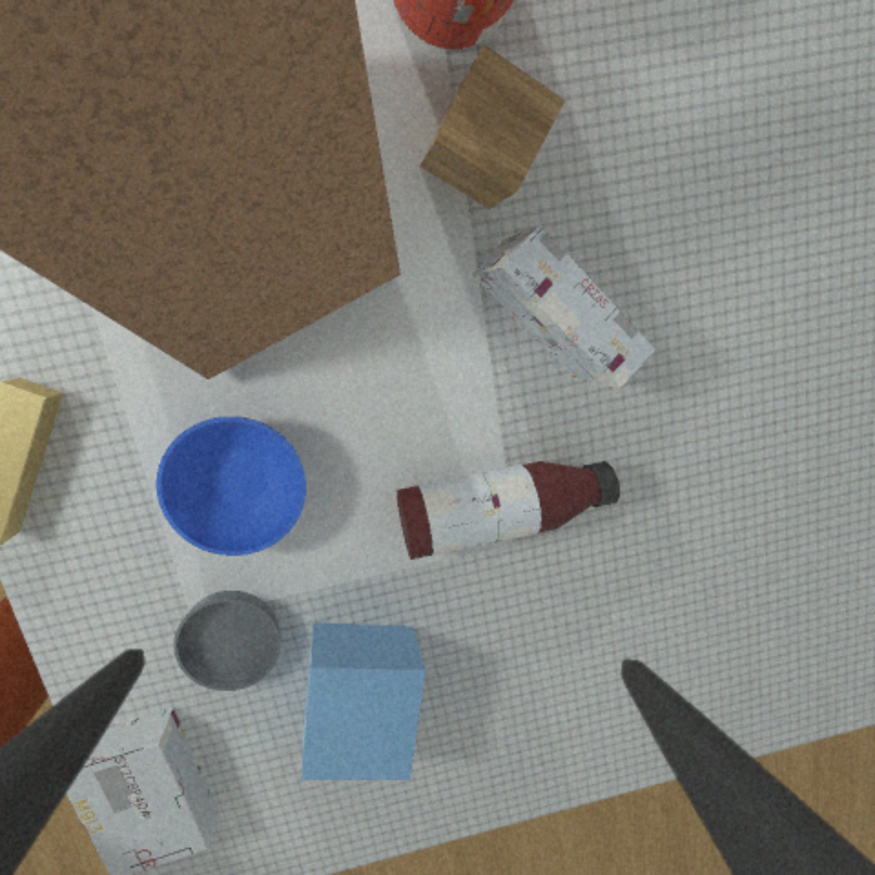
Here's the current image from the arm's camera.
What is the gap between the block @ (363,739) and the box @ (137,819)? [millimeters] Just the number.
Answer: 85
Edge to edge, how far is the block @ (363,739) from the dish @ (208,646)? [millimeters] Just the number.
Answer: 22
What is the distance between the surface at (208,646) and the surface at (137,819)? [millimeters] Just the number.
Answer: 126
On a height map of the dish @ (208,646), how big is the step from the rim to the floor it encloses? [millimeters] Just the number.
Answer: 14
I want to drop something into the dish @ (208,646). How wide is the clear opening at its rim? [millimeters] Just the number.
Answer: 68
